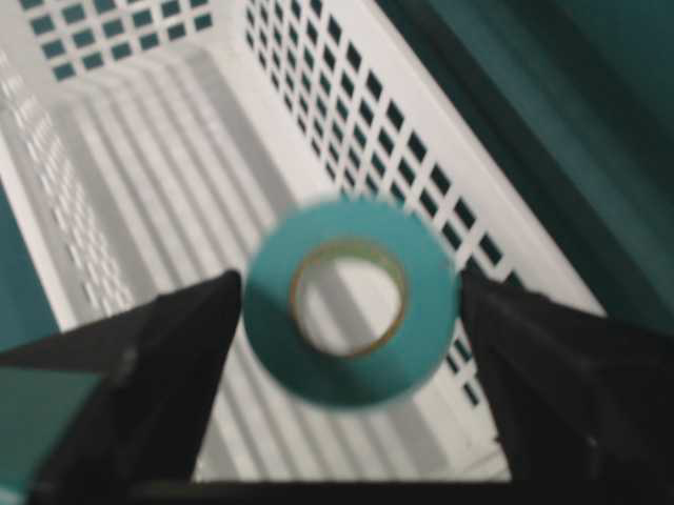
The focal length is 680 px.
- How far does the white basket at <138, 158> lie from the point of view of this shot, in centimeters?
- approximately 35.5 centimeters
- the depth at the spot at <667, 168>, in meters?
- approximately 0.310 meters
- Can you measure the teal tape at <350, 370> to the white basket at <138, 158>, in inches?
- approximately 9.8 inches
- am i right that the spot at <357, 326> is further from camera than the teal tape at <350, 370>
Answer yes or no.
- yes
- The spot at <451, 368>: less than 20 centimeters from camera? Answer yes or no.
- no
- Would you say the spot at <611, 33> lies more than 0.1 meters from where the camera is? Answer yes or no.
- yes
